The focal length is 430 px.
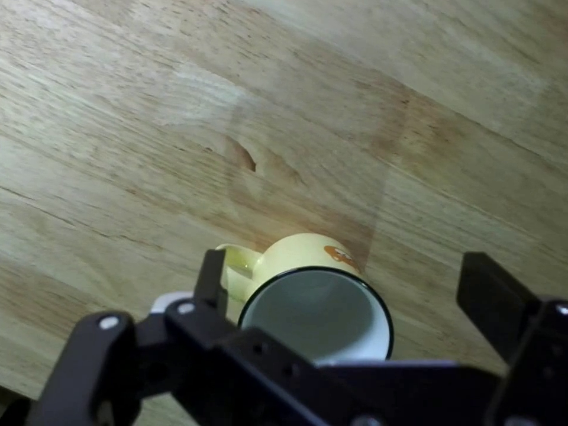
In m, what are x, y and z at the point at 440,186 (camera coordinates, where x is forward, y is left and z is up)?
(0.327, -0.115, 0.019)

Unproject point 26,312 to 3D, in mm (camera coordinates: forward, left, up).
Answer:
(354, 215, -84)

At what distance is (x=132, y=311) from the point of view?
353 mm

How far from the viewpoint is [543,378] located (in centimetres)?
8.5

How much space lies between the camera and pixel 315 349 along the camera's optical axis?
324mm

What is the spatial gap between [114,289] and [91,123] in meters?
0.133

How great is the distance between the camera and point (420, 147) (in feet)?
1.048

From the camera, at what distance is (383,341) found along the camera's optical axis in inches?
10.45

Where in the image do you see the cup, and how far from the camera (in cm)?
(291, 254), 28.2 cm

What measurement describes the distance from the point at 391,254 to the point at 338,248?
5.8cm

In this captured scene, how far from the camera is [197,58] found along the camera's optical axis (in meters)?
0.303

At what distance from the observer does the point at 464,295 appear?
0.161m

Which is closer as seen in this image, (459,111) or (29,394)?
(459,111)

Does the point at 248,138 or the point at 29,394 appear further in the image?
the point at 29,394

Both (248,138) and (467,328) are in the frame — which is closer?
(248,138)

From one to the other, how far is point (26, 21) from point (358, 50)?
23.1 centimetres

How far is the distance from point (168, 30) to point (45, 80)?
0.098m

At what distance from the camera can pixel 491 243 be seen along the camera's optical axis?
0.339 metres
